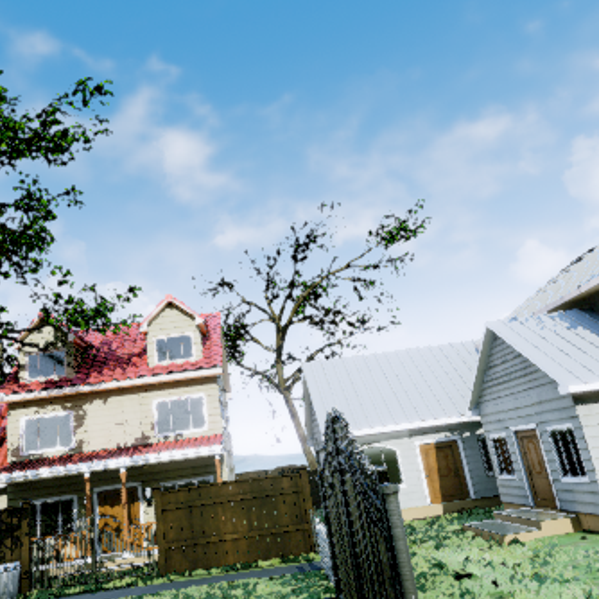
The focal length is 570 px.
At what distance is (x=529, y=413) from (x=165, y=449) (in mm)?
11438

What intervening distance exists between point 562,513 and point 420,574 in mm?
5330

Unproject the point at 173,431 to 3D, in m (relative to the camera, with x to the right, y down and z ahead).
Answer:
(-4.85, 4.95, 21.39)

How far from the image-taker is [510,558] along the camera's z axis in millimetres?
13670

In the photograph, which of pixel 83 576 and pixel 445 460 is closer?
pixel 83 576

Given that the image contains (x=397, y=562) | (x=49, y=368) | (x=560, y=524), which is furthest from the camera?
(x=49, y=368)

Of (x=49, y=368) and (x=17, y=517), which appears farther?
(x=49, y=368)

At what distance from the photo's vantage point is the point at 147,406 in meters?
21.5

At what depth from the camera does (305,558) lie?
16412 mm

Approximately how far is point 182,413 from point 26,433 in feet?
19.3

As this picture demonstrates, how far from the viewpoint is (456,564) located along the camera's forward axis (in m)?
13.2

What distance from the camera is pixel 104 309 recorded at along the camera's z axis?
75.7 feet

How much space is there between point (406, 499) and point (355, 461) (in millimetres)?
14931

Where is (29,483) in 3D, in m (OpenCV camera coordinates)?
(-9.93, 6.72, 20.39)

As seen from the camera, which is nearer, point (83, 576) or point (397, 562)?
point (397, 562)

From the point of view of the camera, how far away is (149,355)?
2202 centimetres

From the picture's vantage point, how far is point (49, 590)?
1584 centimetres

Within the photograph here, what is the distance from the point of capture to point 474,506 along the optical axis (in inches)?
863

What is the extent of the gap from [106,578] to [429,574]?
914 cm

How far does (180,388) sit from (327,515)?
10.8m

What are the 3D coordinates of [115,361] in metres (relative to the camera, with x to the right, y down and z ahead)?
(-7.53, 2.51, 22.72)

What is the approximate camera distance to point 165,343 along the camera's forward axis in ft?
73.0

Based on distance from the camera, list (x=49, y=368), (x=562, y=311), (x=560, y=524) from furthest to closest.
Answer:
(x=49, y=368) → (x=562, y=311) → (x=560, y=524)
